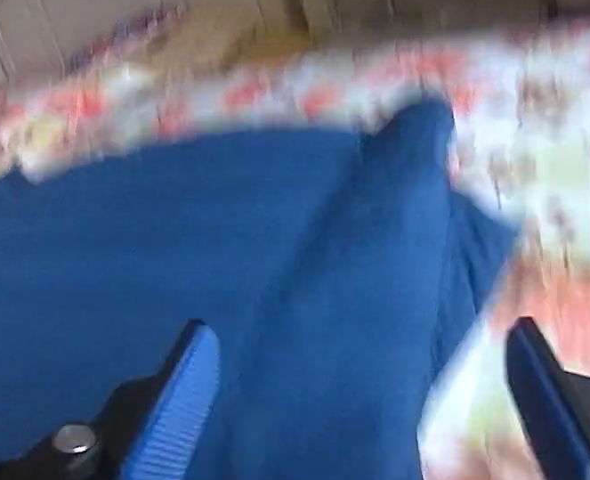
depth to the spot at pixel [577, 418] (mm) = 76
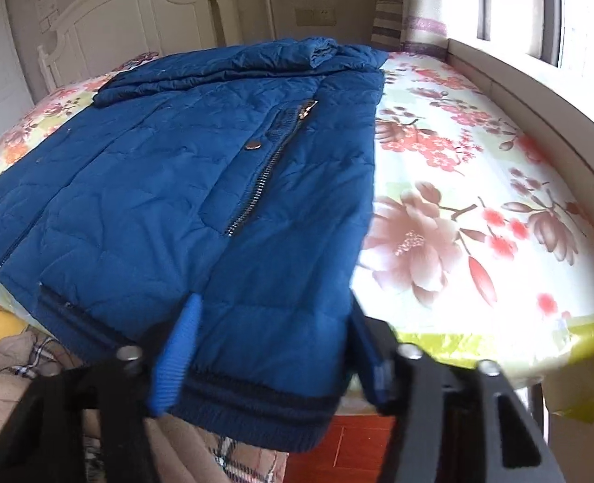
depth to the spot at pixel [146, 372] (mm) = 68
